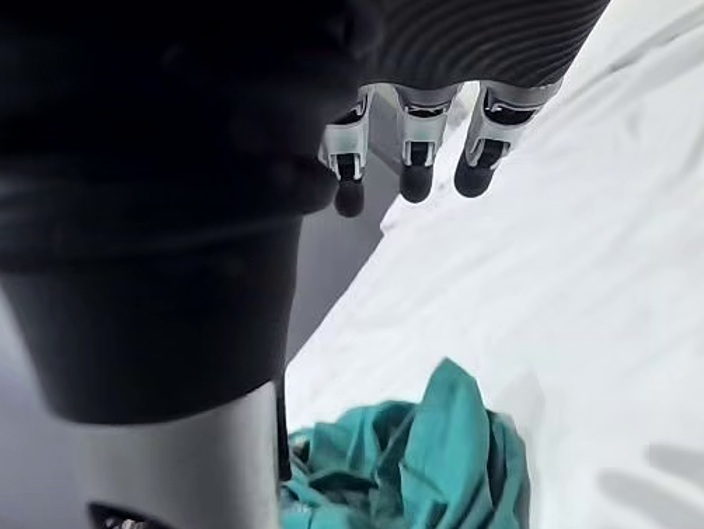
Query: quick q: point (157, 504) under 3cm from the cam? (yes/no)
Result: No.
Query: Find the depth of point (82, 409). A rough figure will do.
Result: Approximately 6cm.
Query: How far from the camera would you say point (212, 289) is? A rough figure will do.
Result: Roughly 6cm.
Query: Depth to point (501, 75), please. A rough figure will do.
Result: Around 9cm.
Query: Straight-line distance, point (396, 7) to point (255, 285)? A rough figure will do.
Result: 5cm
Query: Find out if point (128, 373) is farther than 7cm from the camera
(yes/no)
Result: No.
